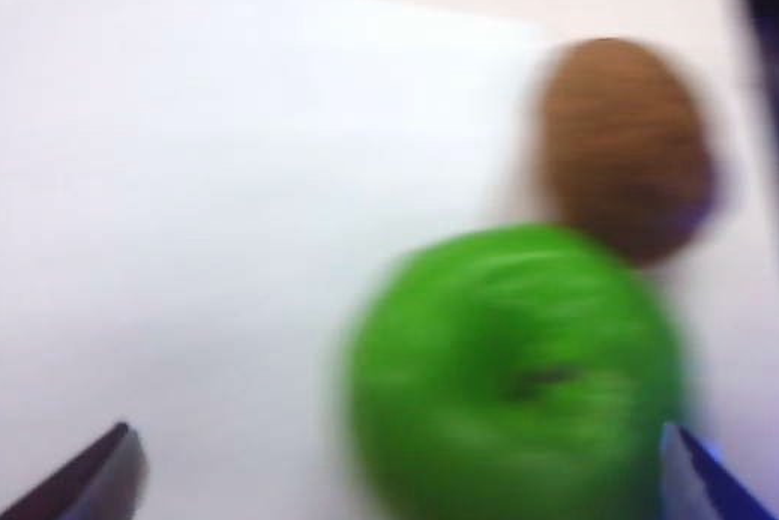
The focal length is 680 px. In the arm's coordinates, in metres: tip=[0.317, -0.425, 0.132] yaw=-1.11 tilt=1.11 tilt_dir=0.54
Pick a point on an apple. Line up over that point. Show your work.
Apple: at (515, 362)
Going straight down, the gripper lands at: (435, 475)
Gap right in the image ≈ 0.014 m
Gap up in the image ≈ 0.021 m
Image right, in the arm's axes = (cos(yaw), sin(yaw)) = (cos(-1.11), sin(-1.11)) = (0.445, -0.896)
Image up, in the arm's axes = (-sin(yaw), cos(yaw)) = (0.896, 0.445)
Move = gap right × image right + gap up × image up = 0.014 × (0.445, -0.896) + 0.021 × (0.896, 0.445) = (0.025, -0.003) m
Target = tip + move = (0.317, -0.425) + (0.025, -0.003) = (0.342, -0.428) m
Length of the move = √(0.025² + (-0.003)²) = 0.025 m
Lined up before moving (within 0.02 m)? 0.025 ≥ 0.02, so no
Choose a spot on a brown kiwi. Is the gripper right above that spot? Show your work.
Brown kiwi: at (625, 160)
Going straight down, the gripper lands at: (435, 475)
Gap right in the image ≈ 0.041 m
Gap up in the image ≈ 0.073 m
Image right, in the arm's axes = (cos(yaw), sin(yaw)) = (cos(-1.11), sin(-1.11)) = (0.445, -0.896)
Image up, in the arm's axes = (-sin(yaw), cos(yaw)) = (0.896, 0.445)
Move = gap right × image right + gap up × image up = 0.041 × (0.445, -0.896) + 0.073 × (0.896, 0.445) = (0.084, -0.004) m
Target = tip + move = (0.317, -0.425) + (0.084, -0.004) = (0.401, -0.429) m
Length of the move = √(0.084² + (-0.004)²) = 0.084 m
Lined up (within 0.02 m)? 0.084 ≥ 0.02, so no
